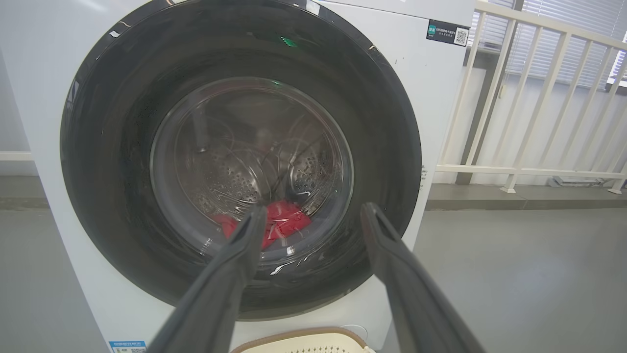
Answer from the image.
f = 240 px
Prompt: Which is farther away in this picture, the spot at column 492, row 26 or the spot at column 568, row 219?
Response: spot at column 568, row 219

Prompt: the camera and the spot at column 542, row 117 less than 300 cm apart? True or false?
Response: true

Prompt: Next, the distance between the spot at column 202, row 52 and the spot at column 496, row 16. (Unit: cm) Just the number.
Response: 150.6

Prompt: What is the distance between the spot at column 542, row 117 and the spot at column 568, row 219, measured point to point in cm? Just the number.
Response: 64.4

